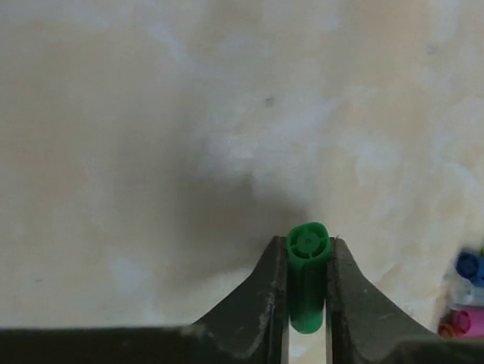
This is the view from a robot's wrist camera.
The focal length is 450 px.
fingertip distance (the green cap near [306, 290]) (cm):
2
